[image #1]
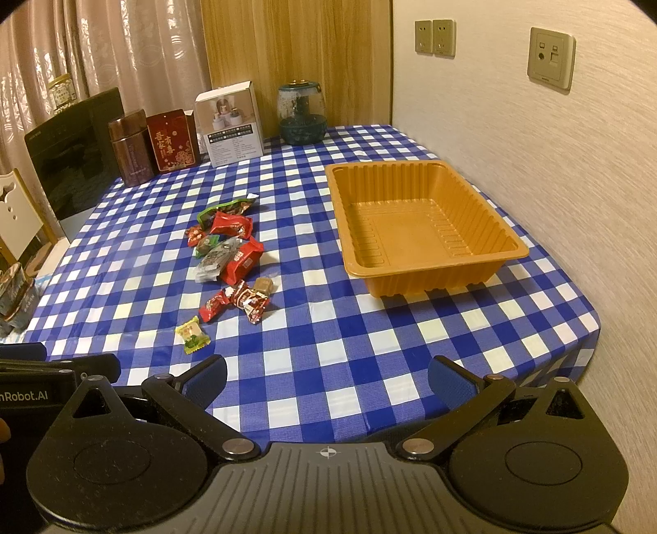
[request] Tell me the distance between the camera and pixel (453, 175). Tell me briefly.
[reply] About 44.0 cm.
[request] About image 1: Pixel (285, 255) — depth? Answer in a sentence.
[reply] It's 41.5 cm away.
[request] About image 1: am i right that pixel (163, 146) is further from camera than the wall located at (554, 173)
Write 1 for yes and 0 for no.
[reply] 1
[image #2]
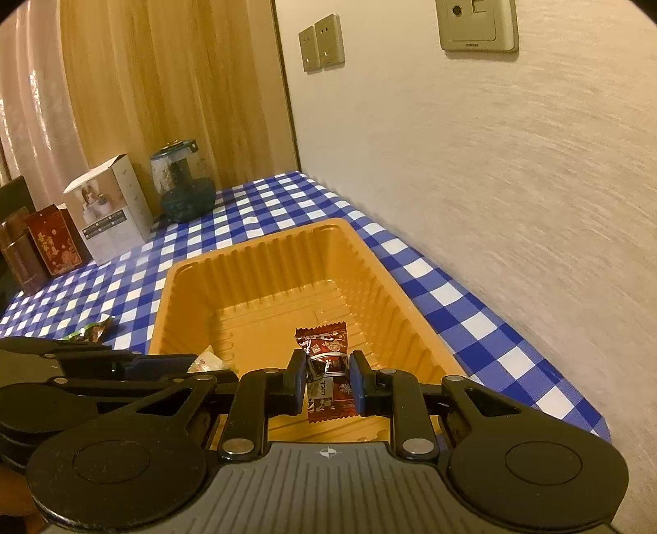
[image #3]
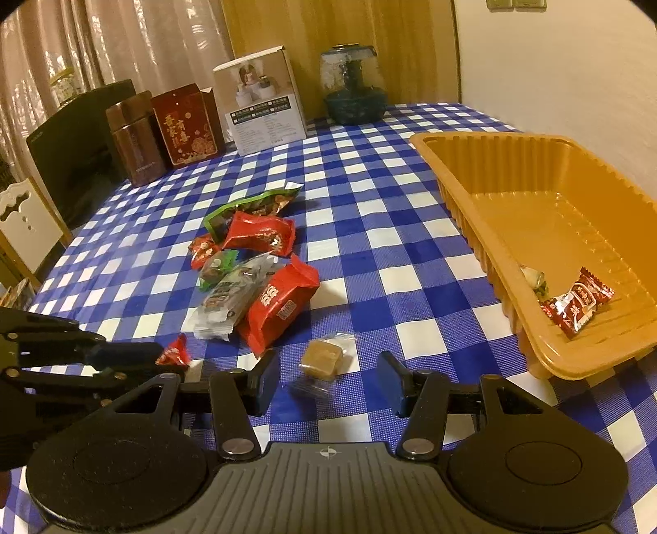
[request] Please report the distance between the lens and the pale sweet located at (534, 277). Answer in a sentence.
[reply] That's 16.7 cm.
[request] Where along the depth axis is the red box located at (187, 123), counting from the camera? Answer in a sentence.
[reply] I'd estimate 49.5 cm.
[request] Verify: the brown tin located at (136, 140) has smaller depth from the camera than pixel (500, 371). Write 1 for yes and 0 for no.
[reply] 0
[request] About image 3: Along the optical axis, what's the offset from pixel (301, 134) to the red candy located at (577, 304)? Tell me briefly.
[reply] Looks like -35.9 cm.
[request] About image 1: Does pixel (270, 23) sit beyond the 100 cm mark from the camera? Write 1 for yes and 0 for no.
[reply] 0
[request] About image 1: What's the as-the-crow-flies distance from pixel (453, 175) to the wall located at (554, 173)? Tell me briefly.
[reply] Somewhere around 16.8 cm.
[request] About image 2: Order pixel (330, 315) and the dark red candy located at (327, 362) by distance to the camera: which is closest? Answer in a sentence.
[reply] The dark red candy located at (327, 362) is closer to the camera.
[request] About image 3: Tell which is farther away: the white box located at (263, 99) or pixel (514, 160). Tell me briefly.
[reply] the white box located at (263, 99)
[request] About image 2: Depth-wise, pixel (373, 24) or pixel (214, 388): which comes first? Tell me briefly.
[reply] Pixel (214, 388), I think.
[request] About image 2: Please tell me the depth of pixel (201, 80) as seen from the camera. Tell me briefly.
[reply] Maybe 53.1 cm.
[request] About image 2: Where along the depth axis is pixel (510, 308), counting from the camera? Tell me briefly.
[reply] About 26.1 cm.
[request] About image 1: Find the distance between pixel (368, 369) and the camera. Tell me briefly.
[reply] About 28.3 cm from the camera.
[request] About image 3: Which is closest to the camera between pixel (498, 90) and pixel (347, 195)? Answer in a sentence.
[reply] It looks like pixel (347, 195) is nearer.
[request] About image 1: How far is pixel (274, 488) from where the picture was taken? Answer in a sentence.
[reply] Pixel (274, 488) sits about 4.5 cm away.
